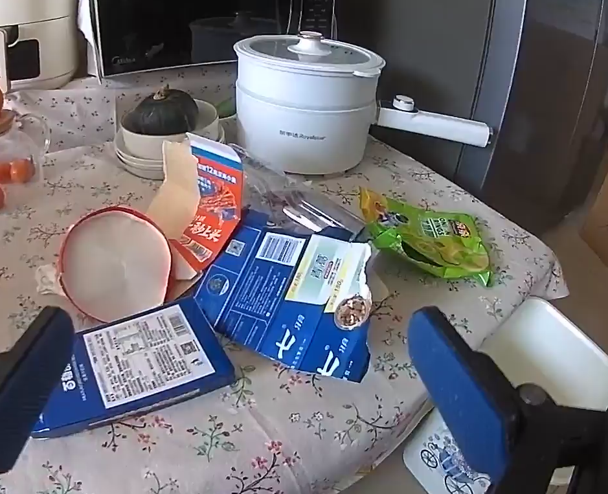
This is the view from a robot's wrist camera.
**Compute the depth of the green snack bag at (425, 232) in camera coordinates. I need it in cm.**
50.6cm.

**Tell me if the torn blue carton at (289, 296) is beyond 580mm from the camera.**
Nope.

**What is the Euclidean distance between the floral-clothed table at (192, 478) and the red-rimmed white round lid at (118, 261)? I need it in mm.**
214mm.

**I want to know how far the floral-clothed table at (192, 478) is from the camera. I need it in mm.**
253mm.

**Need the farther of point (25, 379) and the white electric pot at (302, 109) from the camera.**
The white electric pot at (302, 109).

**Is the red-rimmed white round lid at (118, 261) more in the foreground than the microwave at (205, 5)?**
Yep.

